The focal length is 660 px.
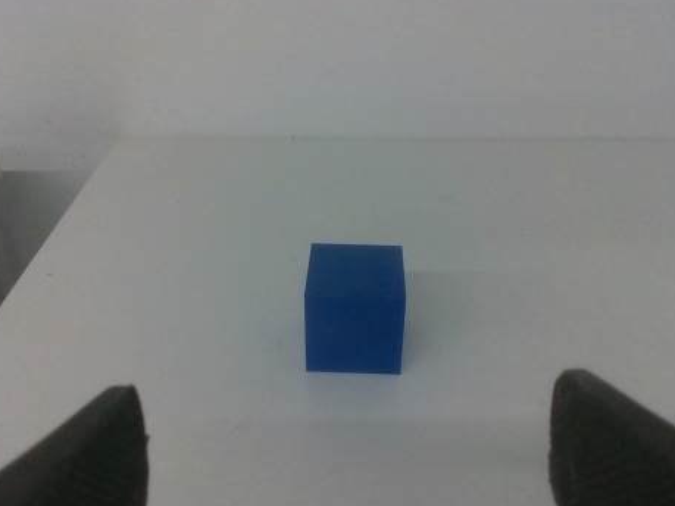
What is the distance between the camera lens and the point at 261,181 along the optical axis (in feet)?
1.82

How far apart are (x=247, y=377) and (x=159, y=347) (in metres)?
0.06

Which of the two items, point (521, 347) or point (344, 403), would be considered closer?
point (344, 403)

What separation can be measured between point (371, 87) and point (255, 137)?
0.391 ft

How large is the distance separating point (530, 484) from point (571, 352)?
9.9 centimetres

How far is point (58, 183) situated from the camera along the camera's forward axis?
26.03 inches

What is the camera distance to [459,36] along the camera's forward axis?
581mm

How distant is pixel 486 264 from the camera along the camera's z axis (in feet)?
1.46

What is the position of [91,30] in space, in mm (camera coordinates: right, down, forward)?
(-213, -194, 584)

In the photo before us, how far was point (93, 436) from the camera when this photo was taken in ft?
0.31

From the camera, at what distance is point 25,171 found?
0.66m

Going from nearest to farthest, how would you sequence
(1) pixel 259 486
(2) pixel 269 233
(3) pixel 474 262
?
(1) pixel 259 486
(3) pixel 474 262
(2) pixel 269 233

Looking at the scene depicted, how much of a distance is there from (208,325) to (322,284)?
3.72 inches

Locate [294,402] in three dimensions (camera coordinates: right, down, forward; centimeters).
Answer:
(-2.2, 7.6, 33.7)

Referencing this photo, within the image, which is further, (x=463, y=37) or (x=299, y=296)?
(x=463, y=37)

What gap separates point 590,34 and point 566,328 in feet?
1.03

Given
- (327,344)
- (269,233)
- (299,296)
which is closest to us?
(327,344)

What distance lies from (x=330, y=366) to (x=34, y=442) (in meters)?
0.15

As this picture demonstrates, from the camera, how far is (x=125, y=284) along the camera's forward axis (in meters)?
0.43

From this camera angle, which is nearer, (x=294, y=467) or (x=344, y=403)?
(x=294, y=467)

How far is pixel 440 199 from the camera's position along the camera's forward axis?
0.52m

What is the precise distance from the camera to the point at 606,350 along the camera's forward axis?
0.37 m

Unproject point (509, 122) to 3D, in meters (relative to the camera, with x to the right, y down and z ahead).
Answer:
(0.160, -0.121, 0.620)
